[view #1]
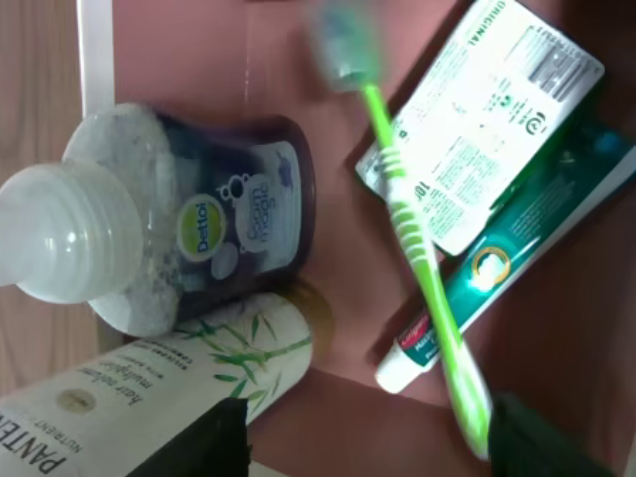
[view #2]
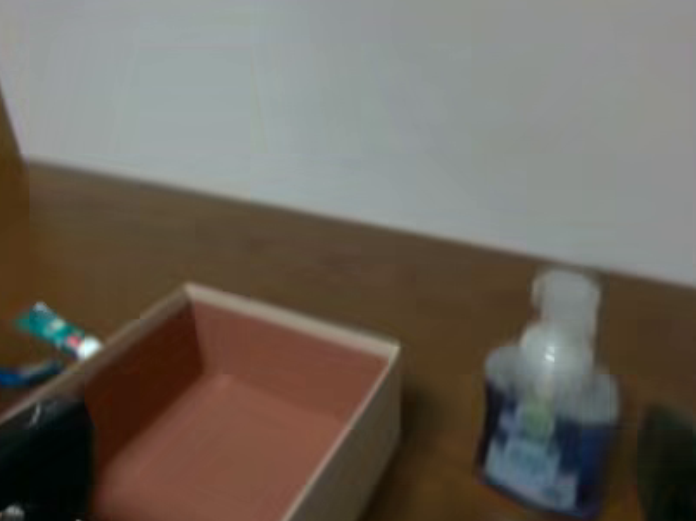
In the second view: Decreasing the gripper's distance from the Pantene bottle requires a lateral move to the right.
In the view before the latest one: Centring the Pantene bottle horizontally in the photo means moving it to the right.
